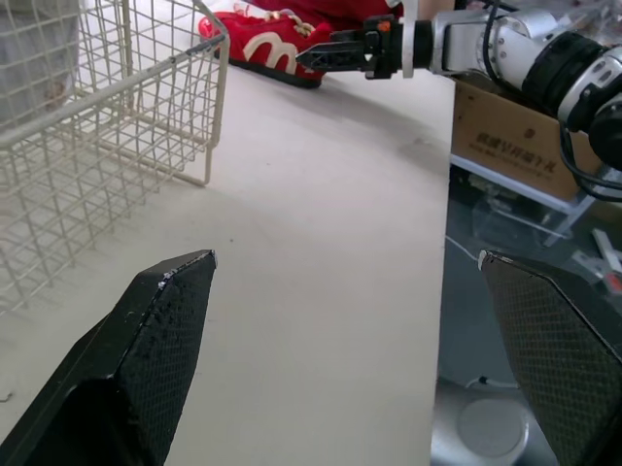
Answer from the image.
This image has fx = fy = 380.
1. How much further away from here is the spot at pixel (282, 220) than the spot at pixel (176, 347), in centimetres?
Subtracting the depth of the spot at pixel (176, 347) from that of the spot at pixel (282, 220) gives 21.0 cm.
2. Is the spot at pixel (434, 65) less than 20 cm away from where the picture was taken?
Nope.
3. From the camera, how far is the spot at pixel (251, 37), in centimetres?
From the viewpoint of this photo, the spot at pixel (251, 37) is 42.9 cm away.
4. what is distance between the spot at pixel (251, 37) and the spot at pixel (176, 347)
[centimetres]
A straight line from the spot at pixel (251, 37) to the spot at pixel (176, 347) would be 42.9 cm long.
5. Not the pixel distance, the real one: how far is the spot at pixel (353, 135) from the spot at pixel (282, 220), in centimetres?
Between the spot at pixel (353, 135) and the spot at pixel (282, 220), the distance is 16.7 cm.
6. I'd like the distance from the camera to the spot at pixel (353, 135). [centimetres]
In camera coordinates, the spot at pixel (353, 135) has a depth of 40.9 cm.
7. Not the pixel distance, the real one: how far is the spot at pixel (434, 65) from the spot at pixel (459, 34), in centimetres?
Measured point to point, the spot at pixel (434, 65) and the spot at pixel (459, 34) are 3.7 cm apart.
8. If I'm looking through this camera, how far away is the spot at pixel (373, 49), in centimetres?
The distance from the camera to the spot at pixel (373, 49) is 39.9 cm.
